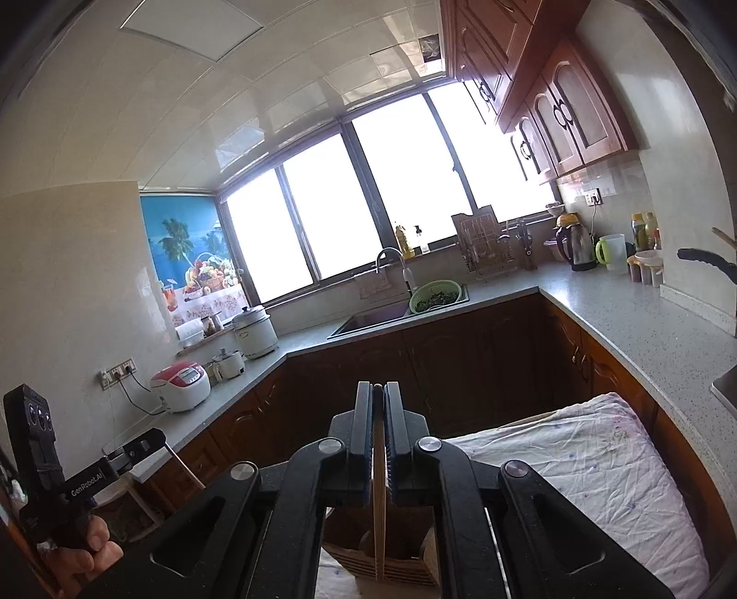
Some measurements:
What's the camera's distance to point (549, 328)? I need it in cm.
111.1 centimetres

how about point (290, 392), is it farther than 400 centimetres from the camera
no

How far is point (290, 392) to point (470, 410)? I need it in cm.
102.4 centimetres

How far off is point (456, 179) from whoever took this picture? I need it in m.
1.777 metres

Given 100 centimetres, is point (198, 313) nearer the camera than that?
no

